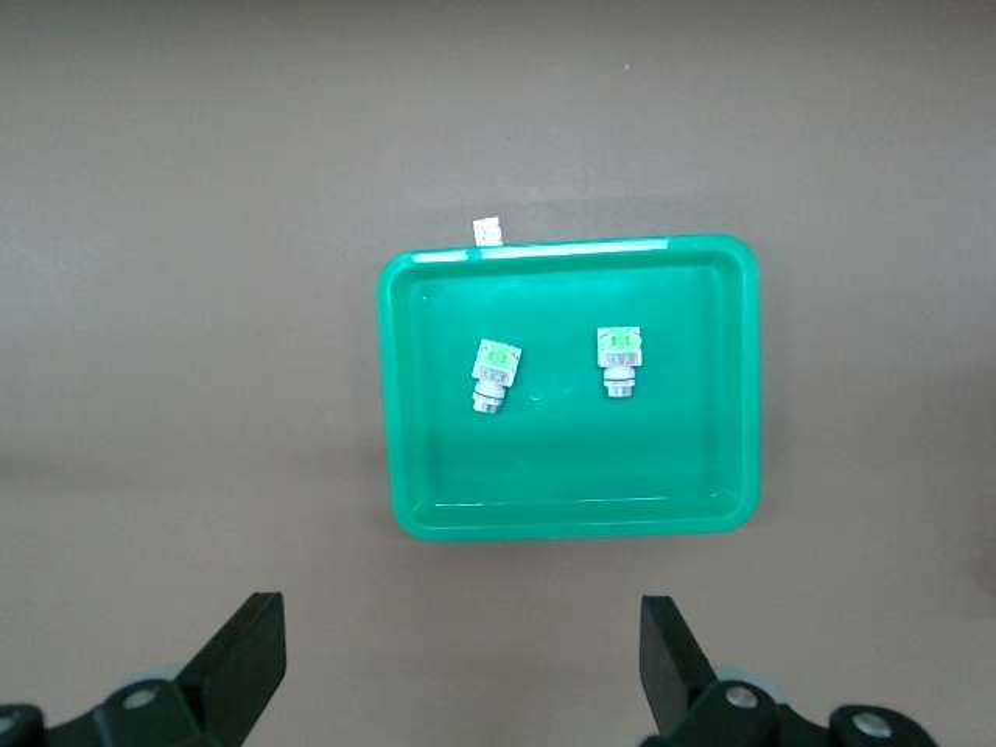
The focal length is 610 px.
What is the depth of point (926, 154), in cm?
51.6
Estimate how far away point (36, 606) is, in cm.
61.6
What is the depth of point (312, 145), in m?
0.541
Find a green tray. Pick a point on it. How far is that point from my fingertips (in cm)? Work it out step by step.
Where the fingertips would meet: at (465, 608), depth ≈ 16.4 cm
Green tray: at (568, 459), depth ≈ 56.5 cm
Ahead = object depth − fingertip depth = 56.5 − 16.4 = 40.1 cm
Right of the fingertips ≈ 7.2 cm
Down from the fingertips ≈ 1.2 cm
Straight-line distance = √(ahead² + right² + down²) = √(40.1² + 7.2² + 1.2²) = 40.8 cm
